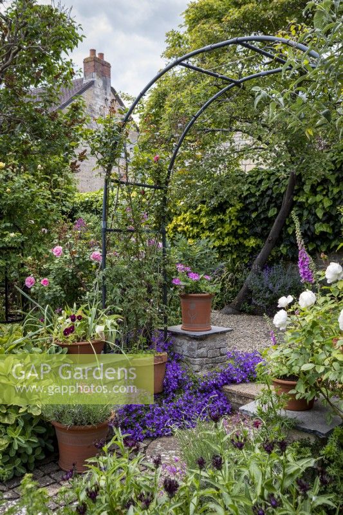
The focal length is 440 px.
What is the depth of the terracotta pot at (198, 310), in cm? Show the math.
Endpoints: (196, 294), (196, 331)
Actual size ≈ 33.0 cm
Size in pixels = 331 - 294 = 37 px
Depth = focal length * actual size / size in pixels = 440 * 33.0 / 37 = 392.4 cm
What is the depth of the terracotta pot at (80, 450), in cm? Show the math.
Endpoints: (52, 425), (108, 425)
Actual size ≈ 32.0 cm
Size in pixels = 108 - 52 = 56 px
Depth = focal length * actual size / size in pixels = 440 * 32.0 / 56 = 251.4 cm
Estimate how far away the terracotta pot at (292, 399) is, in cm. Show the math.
Endpoints: (275, 379), (306, 410)
Actual size ≈ 23.9 cm
Size in pixels = sqrt((306 - 275)^2 + (410 - 379)^2) = 44 px
Depth = focal length * actual size / size in pixels = 440 * 23.9 / 44 = 239.0 cm
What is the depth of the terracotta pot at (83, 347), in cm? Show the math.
Endpoints: (56, 344), (105, 342)
Actual size ≈ 31.4 cm
Size in pixels = sqrt((105 - 56)^2 + (344 - 342)^2) = 49 px
Depth = focal length * actual size / size in pixels = 440 * 31.4 / 49 = 282.0 cm
